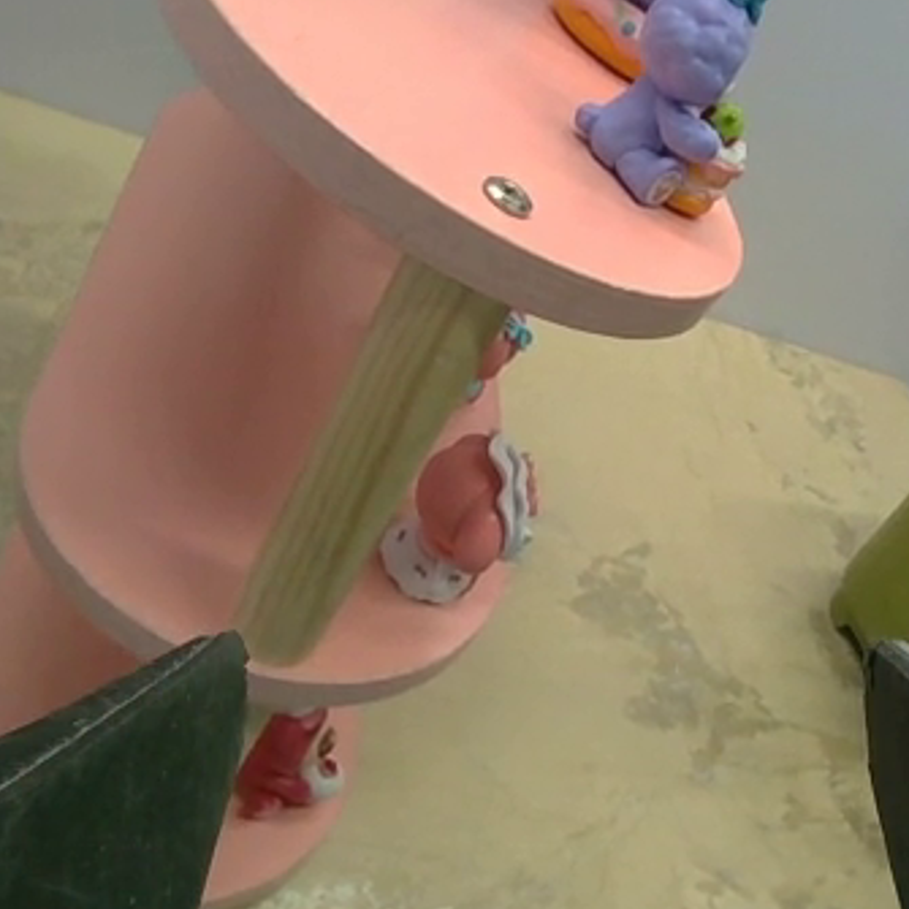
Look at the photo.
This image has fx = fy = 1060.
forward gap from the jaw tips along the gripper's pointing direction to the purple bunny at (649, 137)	18.9 cm
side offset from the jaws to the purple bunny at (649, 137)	2.1 cm to the right
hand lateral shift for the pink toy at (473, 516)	3.6 cm to the left
